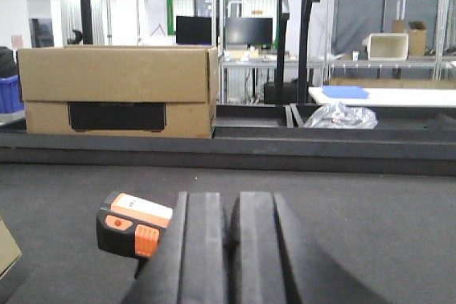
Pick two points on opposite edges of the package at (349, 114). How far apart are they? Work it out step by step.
True size ≈ 27.2 cm
Endpoints: (312, 114), (375, 115)
Size in pixels = √((375 - 312)² + (115 - 114)²) = 63 px
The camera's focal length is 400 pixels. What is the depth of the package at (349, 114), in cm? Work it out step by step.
Distance = focal length × true size / size in pixels = 400 × 27.2 / 63 = 172.7 cm
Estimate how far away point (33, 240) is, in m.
0.666
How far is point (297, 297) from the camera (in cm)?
7.0
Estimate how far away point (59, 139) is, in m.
1.017
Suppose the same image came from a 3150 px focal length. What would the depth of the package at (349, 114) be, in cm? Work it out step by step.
Distance = focal length × true size / size in pixels = 3150 × 27.2 / 63 = 1360.0 cm
